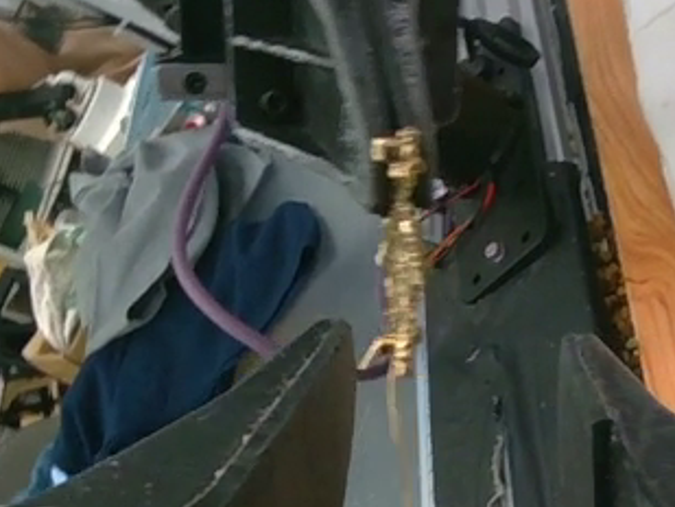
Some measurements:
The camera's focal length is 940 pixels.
Operator: i need the depth for the surface at (x=529, y=149)
Use millimeters. Roughly is fine. Digits only.
Robot: 502
Operator: Now determine: the surface at (x=571, y=210) or the surface at (x=647, y=342), which is farther from the camera?
Robot: surface at (x=571, y=210)
Operator: How far does the surface at (x=582, y=296) lie from the point of view of this shot? Use millimeters. Roughly is fine. Digits only.
Robot: 424
Operator: Which one is more distant from the lens: the surface at (x=619, y=486) or the surface at (x=291, y=291)?
Robot: surface at (x=291, y=291)
Operator: what is distance of the surface at (x=662, y=335) to the camera
Use millimeters. Roughly is fine. Digits only.
Robot: 371
Operator: Give me the direct distance from the surface at (x=619, y=486) to the surface at (x=571, y=210). Use millimeters. Roughly is fine. Digits only.
Robot: 390
